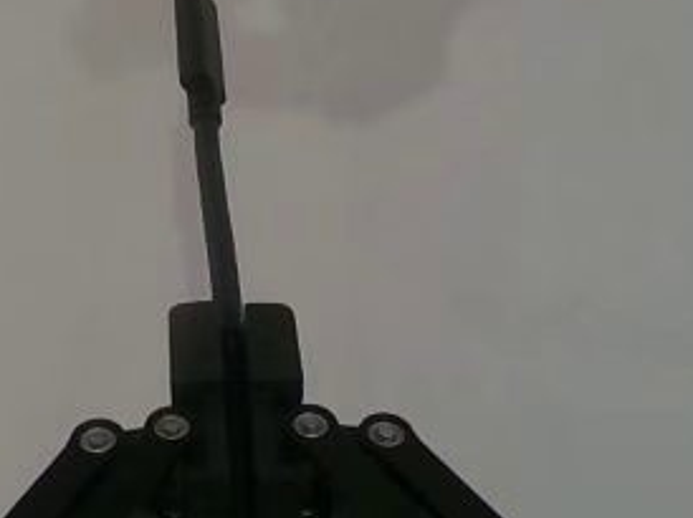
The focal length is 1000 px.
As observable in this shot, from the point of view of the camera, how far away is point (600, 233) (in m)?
0.210

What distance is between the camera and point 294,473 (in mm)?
150

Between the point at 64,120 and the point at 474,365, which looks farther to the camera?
the point at 64,120

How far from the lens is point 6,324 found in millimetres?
258

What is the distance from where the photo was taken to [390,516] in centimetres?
14.4

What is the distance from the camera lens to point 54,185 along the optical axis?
0.262m

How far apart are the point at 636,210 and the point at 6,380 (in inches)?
6.26

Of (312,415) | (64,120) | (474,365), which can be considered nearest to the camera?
(312,415)

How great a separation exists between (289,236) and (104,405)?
6.3 cm

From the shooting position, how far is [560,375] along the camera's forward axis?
0.207m

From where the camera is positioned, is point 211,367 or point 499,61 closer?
point 211,367

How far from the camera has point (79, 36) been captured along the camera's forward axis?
0.883 feet

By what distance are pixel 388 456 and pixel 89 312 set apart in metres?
0.123

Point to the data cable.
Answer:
[213,203]

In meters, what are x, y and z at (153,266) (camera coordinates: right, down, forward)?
(-0.048, 0.002, 0.246)

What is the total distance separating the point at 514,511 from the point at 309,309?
6.1 cm

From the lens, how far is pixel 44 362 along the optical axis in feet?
0.827

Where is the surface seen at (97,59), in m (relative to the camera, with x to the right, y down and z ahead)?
(-0.068, -0.055, 0.265)
